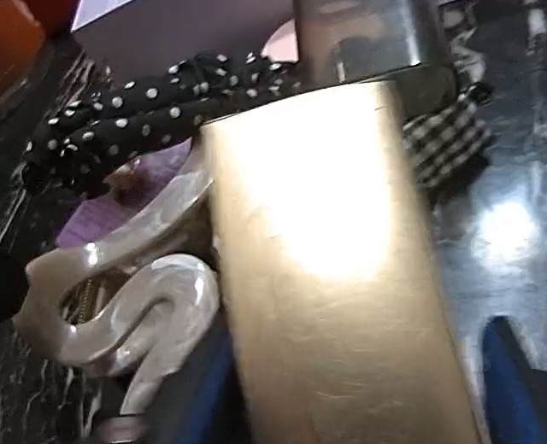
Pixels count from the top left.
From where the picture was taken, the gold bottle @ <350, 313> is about 0.10 m away.
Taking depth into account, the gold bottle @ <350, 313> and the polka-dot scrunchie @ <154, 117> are 0.09 m apart.
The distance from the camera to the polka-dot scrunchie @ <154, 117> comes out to 0.15 m.
